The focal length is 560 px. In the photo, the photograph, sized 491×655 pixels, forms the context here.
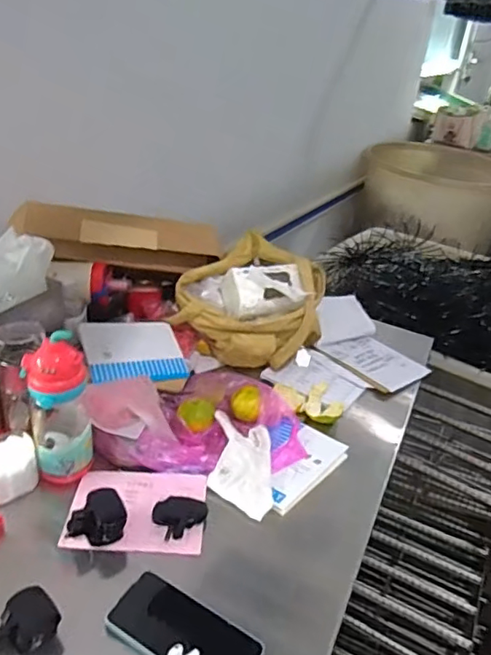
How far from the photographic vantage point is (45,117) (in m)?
1.218

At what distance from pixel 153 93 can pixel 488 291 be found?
98.2 cm

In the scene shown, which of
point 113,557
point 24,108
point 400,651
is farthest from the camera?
point 24,108

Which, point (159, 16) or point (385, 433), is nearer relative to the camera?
point (385, 433)

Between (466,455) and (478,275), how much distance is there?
0.526m

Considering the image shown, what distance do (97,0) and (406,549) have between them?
1320mm

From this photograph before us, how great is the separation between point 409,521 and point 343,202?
2.009 metres

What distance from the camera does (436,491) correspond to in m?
1.101

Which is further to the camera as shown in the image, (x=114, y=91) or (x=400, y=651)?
(x=114, y=91)

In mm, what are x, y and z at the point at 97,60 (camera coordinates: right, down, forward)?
(-340, -616, 1260)

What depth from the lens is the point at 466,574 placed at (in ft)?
3.479

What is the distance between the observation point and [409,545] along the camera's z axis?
1.094m

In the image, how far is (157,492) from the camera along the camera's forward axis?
0.780 metres

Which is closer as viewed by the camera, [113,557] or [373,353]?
[113,557]

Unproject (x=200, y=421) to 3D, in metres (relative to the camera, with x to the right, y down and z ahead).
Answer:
(-0.071, 0.148, 0.888)

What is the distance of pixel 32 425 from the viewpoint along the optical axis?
0.759 meters

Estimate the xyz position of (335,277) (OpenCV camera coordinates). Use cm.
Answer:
(26.9, -14.9, 165.3)

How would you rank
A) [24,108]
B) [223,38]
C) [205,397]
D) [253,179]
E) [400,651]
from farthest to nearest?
[253,179], [223,38], [24,108], [400,651], [205,397]

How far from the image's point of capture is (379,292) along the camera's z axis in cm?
148.7

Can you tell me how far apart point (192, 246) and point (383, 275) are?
687mm

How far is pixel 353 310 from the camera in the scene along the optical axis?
1232 millimetres

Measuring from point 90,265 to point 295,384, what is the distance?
430 mm

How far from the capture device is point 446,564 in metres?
1.077
